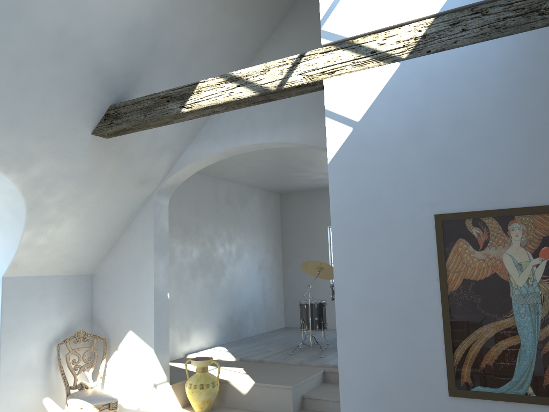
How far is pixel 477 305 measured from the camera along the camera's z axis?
2.70 metres

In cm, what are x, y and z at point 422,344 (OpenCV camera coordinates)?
(88, 82, 283)

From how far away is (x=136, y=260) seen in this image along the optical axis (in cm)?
570

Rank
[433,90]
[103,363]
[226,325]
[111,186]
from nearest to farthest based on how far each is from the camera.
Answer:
[433,90], [111,186], [103,363], [226,325]

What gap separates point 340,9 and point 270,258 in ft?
23.8

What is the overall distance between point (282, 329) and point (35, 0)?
801cm

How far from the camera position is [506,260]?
8.70 ft

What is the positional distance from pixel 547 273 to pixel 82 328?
515cm

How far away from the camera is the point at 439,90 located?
2.92m

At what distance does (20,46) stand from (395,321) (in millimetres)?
3231

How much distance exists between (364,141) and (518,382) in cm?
165

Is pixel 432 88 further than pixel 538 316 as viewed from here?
Yes

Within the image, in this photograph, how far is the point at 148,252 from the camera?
5.61 metres

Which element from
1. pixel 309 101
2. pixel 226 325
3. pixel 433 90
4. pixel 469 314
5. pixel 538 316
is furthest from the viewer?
pixel 226 325

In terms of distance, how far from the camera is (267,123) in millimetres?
4991

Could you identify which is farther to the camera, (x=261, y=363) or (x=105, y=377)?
(x=261, y=363)

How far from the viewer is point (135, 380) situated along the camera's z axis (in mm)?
5526

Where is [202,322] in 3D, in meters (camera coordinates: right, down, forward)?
(-1.19, 1.93, 7.88)

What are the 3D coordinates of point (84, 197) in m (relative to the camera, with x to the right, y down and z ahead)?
(-1.98, -0.09, 4.96)

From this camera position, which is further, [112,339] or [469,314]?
[112,339]

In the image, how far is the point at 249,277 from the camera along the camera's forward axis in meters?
9.29

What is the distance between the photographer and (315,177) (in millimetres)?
8928

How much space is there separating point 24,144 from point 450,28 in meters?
3.45
